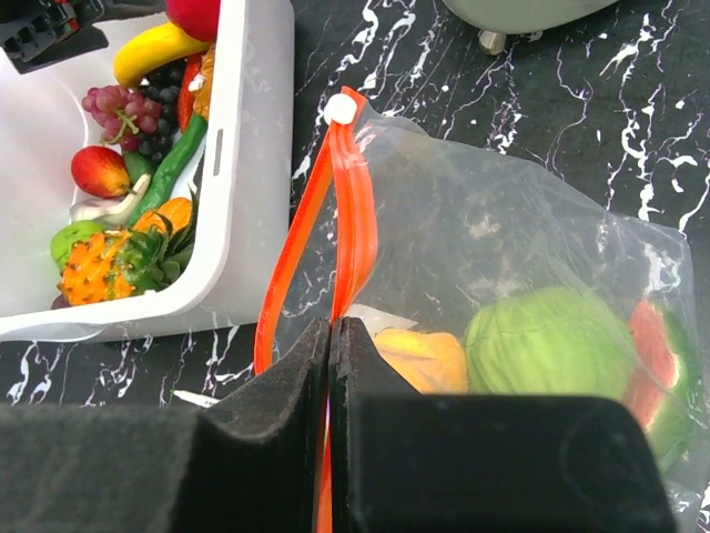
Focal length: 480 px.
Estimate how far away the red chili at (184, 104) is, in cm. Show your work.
Real size ≈ 8.8 cm
Endpoints: (180, 131), (193, 54)
Size in the image = √((193 - 180)² + (131 - 54)²) = 78 px
Depth = focal length × real size / size in the image = 480 × 8.8 / 78 = 54.2 cm
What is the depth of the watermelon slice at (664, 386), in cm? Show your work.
Real size ≈ 4.3 cm
Endpoints: (628, 384), (700, 389)
Size in the image = √((700 - 628)² + (389 - 384)²) = 72 px
Depth = focal length × real size / size in the image = 480 × 4.3 / 72 = 28.7 cm
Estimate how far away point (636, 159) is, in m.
0.360
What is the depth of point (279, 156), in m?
0.432
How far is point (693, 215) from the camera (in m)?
0.334
